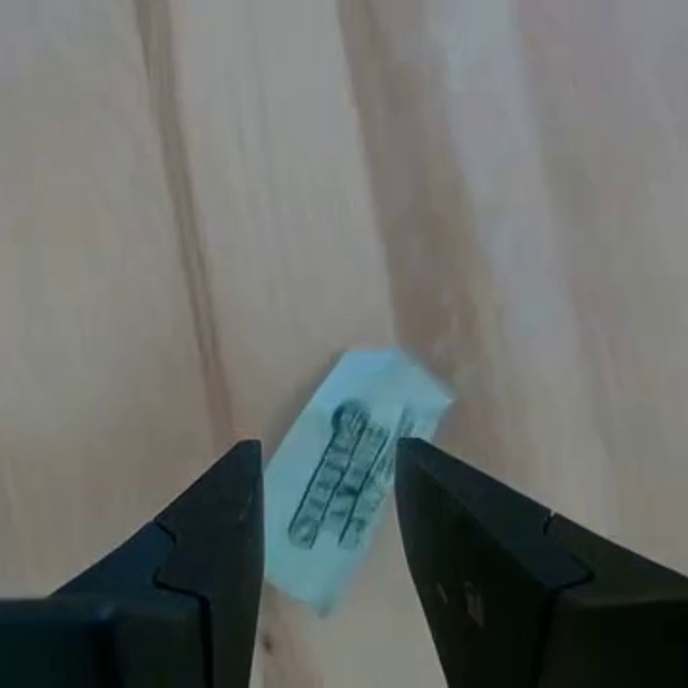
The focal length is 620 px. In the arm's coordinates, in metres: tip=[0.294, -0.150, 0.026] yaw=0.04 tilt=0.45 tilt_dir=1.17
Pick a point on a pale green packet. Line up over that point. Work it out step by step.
Pale green packet: at (381, 400)
Spot straight below the gripper: (282, 442)
Error right in the picture ≈ 0.024 m
Error up in the picture ≈ 0.010 m
Picture right, in the arm's axes = (cos(yaw), sin(yaw)) = (cos(0.04), sin(0.04)) = (0.999, 0.040)
Picture up, in the arm's axes = (-sin(yaw), cos(yaw)) = (-0.040, 0.999)
Move = error right * picture right + error up * picture up = 0.024 * (0.999, 0.040) + 0.010 * (-0.040, 0.999) = (0.024, 0.011) m
New position = tip + move = (0.294, -0.150) + (0.024, 0.011) = (0.318, -0.139) m
Length of the move = sqrt(0.024^2 + 0.011^2) = 0.026 m
Lined up before moving (within 0.02 m)? 0.026 >= 0.02, so no
